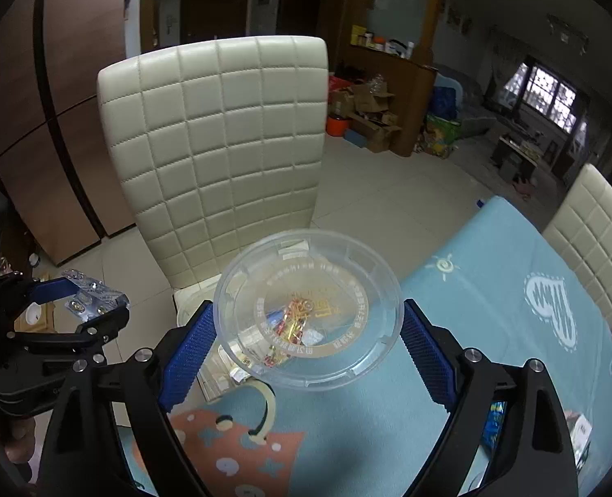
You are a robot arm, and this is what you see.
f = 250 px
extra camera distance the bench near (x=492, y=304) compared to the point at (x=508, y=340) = 0.032 m.
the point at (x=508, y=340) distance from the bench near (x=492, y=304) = 0.053 m.
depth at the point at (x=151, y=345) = 0.857 m.
